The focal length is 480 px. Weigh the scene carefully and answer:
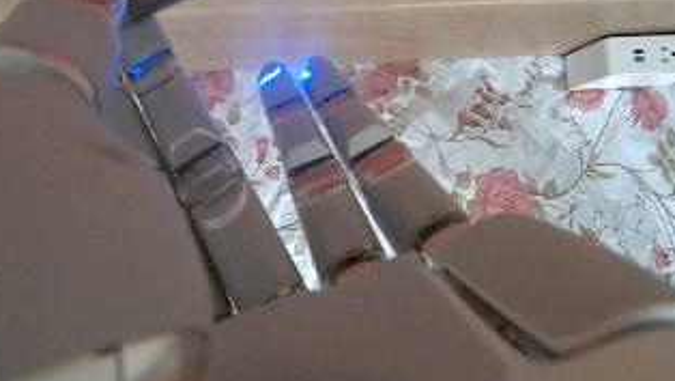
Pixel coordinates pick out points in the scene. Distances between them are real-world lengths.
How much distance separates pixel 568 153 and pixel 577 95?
0.248ft

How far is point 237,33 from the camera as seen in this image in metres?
0.465

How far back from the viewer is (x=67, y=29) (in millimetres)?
83

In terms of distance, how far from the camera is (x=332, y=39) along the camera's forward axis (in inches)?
20.33

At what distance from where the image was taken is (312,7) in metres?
0.432

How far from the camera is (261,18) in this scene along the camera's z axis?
1.446ft

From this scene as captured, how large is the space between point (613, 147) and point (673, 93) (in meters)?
0.102

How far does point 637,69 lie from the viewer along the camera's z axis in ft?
2.038

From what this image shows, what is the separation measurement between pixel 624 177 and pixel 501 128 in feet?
0.571

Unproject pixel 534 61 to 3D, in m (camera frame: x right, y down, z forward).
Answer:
(0.249, -0.155, 0.671)

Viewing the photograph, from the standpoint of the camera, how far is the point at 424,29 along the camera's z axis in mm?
518

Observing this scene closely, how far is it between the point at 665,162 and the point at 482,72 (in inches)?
10.15

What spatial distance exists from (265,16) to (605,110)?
0.479m

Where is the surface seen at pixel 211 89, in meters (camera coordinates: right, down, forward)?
(-0.156, -0.113, 0.566)

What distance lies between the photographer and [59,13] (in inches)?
3.29

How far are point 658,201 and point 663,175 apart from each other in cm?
3.2

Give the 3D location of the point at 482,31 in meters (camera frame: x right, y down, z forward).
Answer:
(0.151, -0.158, 0.546)

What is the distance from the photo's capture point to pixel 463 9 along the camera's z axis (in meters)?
0.481
